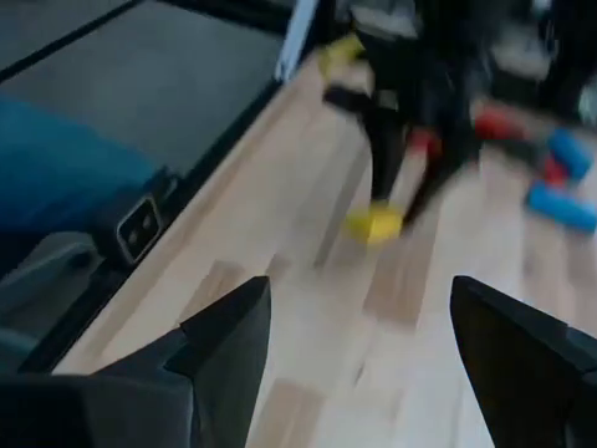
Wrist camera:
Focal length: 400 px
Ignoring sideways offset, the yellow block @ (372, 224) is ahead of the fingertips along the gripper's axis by 20.2 cm.
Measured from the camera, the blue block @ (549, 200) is 43.6 cm away.
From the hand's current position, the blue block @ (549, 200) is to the right.
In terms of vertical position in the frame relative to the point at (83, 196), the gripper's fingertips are further down.
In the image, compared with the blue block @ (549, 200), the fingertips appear lower.
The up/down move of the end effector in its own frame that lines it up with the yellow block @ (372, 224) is 5.5 cm down.
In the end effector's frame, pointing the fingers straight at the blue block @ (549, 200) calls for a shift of 23.6 cm right and 7.2 cm down.
